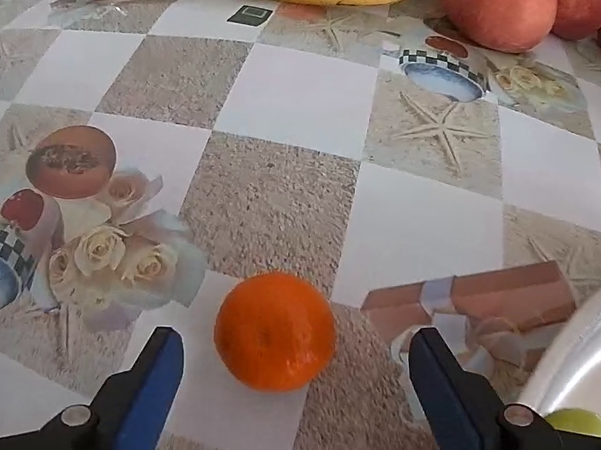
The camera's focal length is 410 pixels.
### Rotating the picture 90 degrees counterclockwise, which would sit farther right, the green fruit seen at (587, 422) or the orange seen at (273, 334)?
the green fruit

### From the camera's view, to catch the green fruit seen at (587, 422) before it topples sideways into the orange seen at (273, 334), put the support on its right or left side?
left

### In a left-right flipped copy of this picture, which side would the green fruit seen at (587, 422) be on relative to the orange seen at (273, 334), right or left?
left

